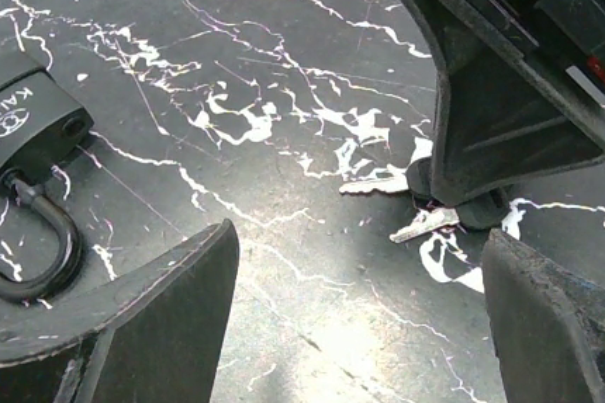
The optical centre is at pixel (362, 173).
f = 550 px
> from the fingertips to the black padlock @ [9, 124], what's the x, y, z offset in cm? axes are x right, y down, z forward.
[-15.3, -4.1, 9.0]
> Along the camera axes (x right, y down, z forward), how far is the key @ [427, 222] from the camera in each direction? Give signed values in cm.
[2.9, 2.2, 24.6]
